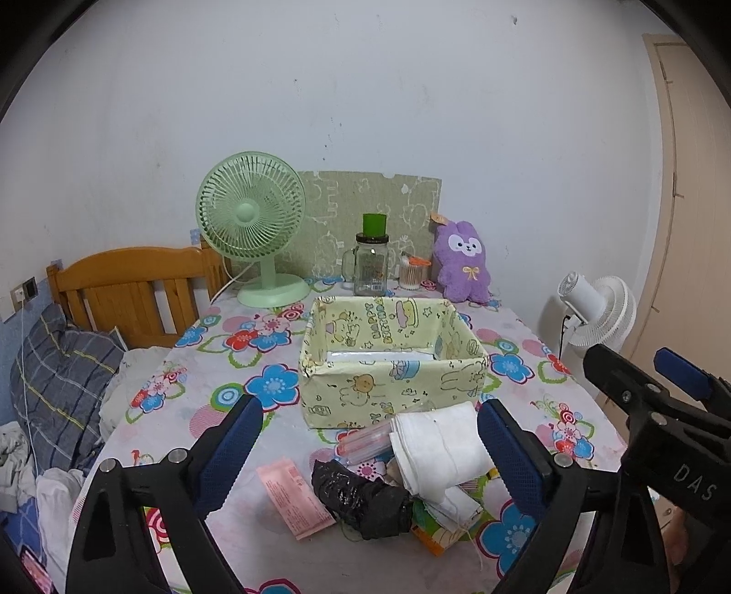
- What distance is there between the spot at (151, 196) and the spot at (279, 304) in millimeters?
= 544
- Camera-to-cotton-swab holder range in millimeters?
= 682
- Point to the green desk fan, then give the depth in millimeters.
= (251, 229), 459 mm
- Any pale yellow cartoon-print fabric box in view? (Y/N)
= Y.
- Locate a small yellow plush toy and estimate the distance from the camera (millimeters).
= No small yellow plush toy visible.
